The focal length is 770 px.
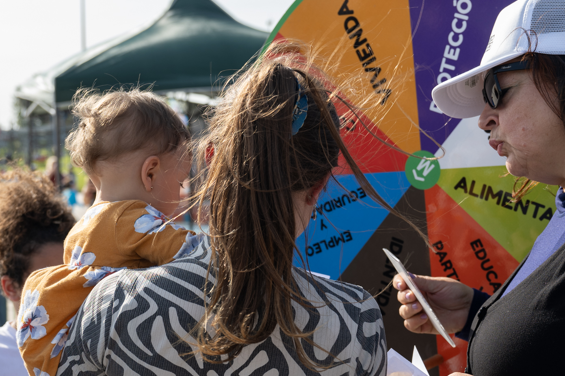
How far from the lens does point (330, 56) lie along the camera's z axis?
6.17ft

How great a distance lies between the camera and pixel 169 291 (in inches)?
48.0

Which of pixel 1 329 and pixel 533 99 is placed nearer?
pixel 533 99

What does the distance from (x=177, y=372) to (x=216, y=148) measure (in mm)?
370

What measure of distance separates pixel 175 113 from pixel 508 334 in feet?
2.62

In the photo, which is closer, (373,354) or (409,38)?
(373,354)

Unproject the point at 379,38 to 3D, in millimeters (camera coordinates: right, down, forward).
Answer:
(256, -402, 2174)

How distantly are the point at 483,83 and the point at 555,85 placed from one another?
0.21m

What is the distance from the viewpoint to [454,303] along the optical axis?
6.35 ft

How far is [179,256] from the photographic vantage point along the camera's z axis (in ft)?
4.19

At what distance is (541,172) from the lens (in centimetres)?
159

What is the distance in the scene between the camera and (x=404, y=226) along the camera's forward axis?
87.5 inches

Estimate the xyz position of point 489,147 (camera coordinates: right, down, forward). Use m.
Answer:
(0.54, -0.10, 2.15)

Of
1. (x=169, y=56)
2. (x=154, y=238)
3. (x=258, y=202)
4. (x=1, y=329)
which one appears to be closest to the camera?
(x=258, y=202)

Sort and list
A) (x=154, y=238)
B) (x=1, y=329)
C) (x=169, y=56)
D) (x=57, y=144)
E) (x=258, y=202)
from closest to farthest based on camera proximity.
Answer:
1. (x=258, y=202)
2. (x=154, y=238)
3. (x=1, y=329)
4. (x=169, y=56)
5. (x=57, y=144)

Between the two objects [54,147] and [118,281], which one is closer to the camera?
[118,281]

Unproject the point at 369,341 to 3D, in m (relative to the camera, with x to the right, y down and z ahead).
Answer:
(0.14, 0.25, 1.27)

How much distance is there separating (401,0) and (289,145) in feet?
3.45

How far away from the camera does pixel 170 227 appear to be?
1456 millimetres

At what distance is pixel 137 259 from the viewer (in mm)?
1448

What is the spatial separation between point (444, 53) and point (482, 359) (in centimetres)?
90

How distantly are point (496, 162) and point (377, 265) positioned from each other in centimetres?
43

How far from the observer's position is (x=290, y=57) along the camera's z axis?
4.41 feet
